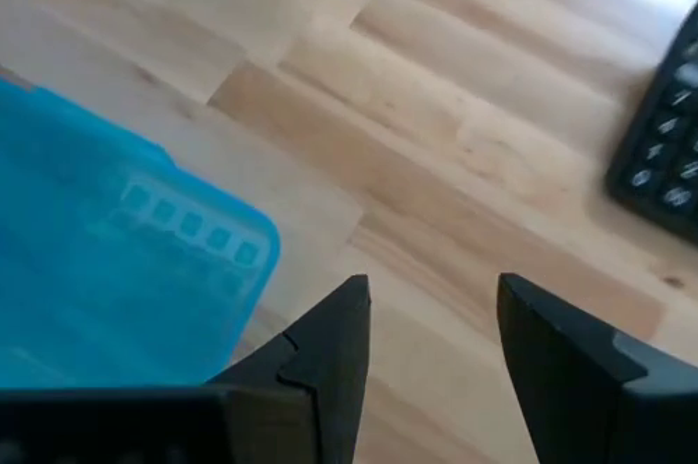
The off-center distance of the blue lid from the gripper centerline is 17 cm to the left.
